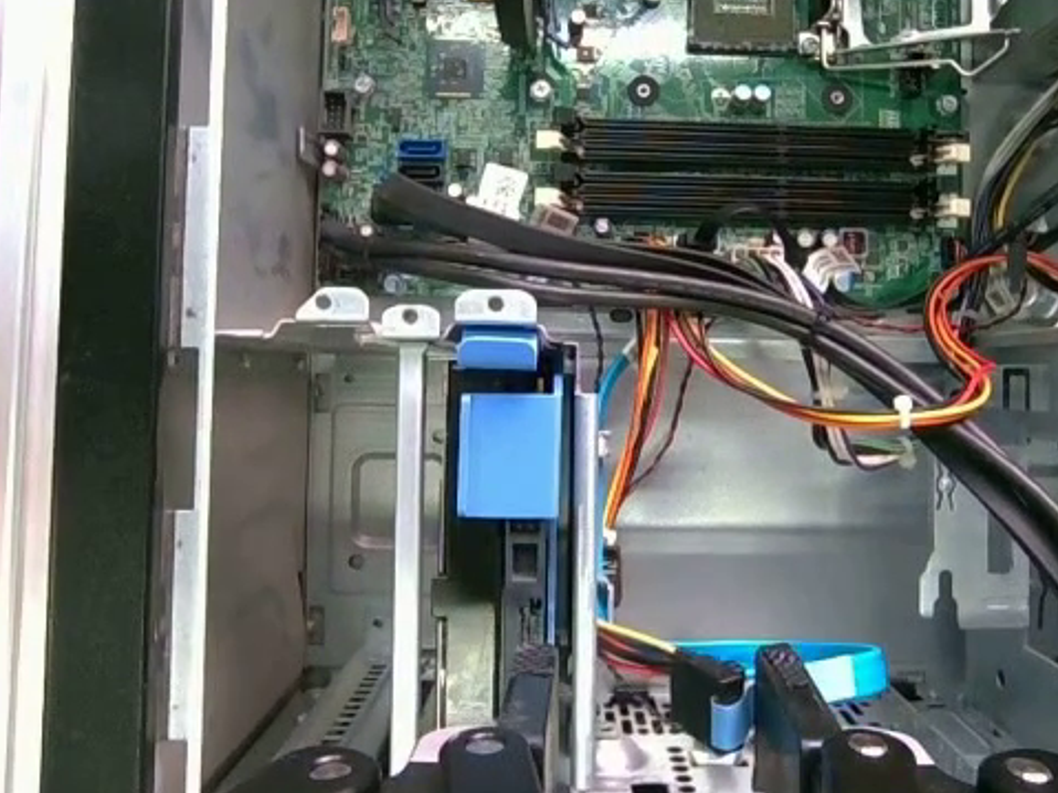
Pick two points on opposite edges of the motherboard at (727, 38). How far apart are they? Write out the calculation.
Physical size ≈ 23.7 cm
Opposite edges: (327, 19), (956, 50)
Size in pixels = √((956 - 327)² + (50 - 19)²) = 630 px
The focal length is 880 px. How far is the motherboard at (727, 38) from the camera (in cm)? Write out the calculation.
Depth = focal length × physical size / size in pixels = 880 × 23.7 / 630 = 33.1 cm
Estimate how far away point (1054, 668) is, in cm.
26.9
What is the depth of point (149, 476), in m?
0.164
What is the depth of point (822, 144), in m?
0.329
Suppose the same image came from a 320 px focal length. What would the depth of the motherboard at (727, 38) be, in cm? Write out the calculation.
Depth = focal length × physical size / size in pixels = 320 × 23.7 / 630 = 12.0 cm
